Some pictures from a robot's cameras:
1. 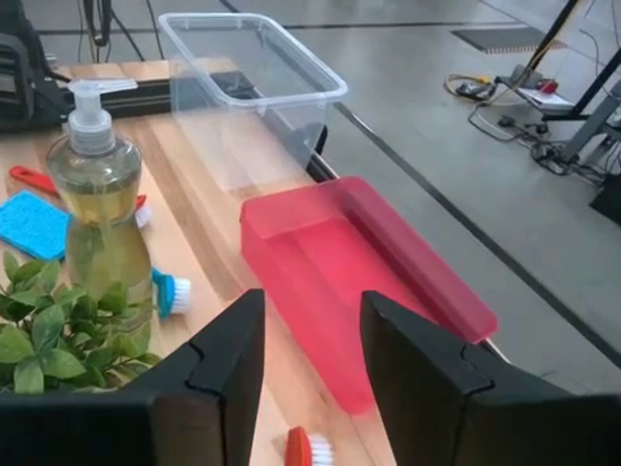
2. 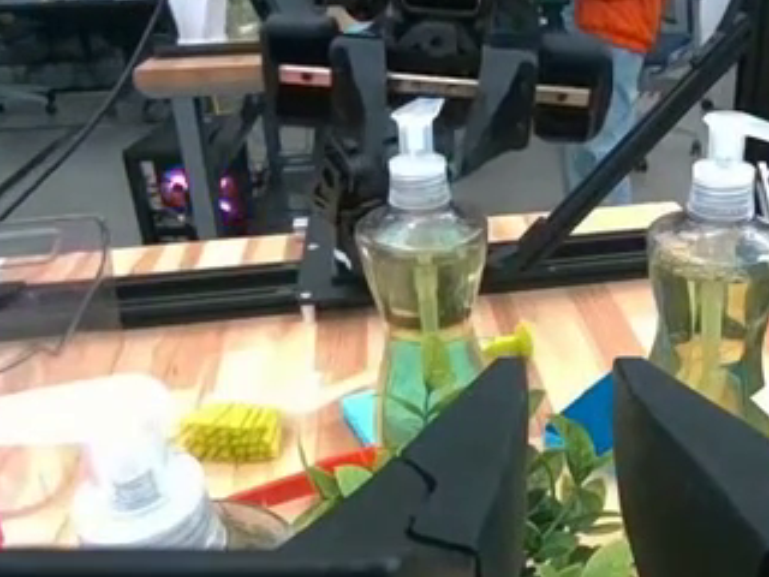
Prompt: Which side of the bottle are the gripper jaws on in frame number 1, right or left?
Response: right

